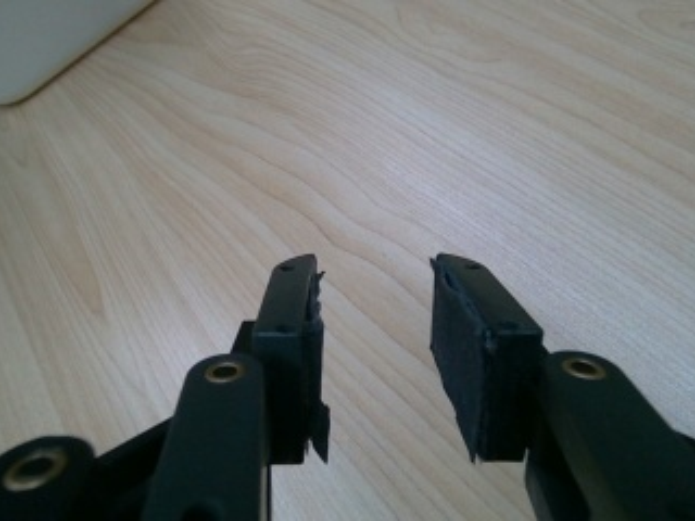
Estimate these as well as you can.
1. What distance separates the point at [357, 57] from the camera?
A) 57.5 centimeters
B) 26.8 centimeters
B
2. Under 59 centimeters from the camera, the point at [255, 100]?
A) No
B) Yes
B
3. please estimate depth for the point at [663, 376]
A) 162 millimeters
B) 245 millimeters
A
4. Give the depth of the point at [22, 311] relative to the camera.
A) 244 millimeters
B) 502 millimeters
A
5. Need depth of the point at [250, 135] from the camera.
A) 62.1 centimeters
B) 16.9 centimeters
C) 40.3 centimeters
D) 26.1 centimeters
D
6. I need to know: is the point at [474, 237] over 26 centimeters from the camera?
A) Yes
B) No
B
